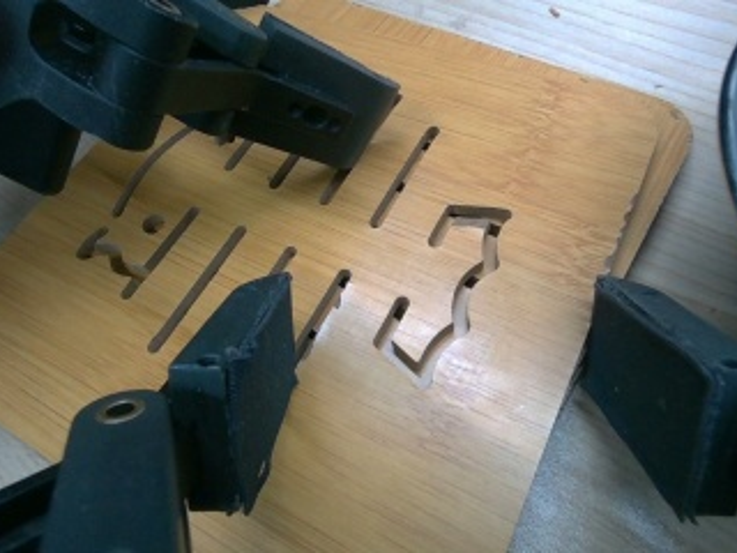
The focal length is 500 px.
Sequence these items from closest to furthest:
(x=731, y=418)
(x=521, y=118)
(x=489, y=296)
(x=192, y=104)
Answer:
(x=731, y=418)
(x=192, y=104)
(x=489, y=296)
(x=521, y=118)

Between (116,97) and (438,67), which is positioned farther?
(438,67)

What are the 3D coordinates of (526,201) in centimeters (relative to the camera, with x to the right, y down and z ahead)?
(3.7, -1.7, 11.5)

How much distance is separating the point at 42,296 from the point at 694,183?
16.3 centimetres

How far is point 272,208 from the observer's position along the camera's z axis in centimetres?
13.1

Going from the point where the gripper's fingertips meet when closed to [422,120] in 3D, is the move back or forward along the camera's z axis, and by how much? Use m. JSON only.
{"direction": "forward", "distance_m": 0.025}

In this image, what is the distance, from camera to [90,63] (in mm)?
80

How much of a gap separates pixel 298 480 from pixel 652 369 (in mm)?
62

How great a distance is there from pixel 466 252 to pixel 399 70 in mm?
67

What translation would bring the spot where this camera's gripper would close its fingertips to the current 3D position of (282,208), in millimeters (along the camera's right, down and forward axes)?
(-37, -24, 19)

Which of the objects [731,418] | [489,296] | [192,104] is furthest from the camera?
[489,296]

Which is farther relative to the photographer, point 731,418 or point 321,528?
point 321,528

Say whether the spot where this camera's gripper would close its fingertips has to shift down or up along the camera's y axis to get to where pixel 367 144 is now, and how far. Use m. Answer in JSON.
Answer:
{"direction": "up", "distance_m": 0.039}

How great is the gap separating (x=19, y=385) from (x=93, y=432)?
6.1 centimetres

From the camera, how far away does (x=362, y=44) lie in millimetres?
156

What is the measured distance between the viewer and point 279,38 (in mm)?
99

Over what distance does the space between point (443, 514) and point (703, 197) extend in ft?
0.34

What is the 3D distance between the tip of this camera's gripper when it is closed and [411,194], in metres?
0.03

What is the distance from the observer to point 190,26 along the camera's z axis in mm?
78

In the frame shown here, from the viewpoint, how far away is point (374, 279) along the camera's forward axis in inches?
4.59

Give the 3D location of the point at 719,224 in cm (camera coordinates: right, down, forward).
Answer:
(8.9, -1.3, 12.1)

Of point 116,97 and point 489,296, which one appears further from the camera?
point 489,296

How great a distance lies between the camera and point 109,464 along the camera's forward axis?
5.3 centimetres

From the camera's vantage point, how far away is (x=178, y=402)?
0.07 meters

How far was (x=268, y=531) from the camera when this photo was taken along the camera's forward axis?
84 mm

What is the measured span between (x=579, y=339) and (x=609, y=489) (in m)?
0.03

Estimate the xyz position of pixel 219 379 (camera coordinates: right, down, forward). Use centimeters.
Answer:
(-1.9, 1.3, 6.4)
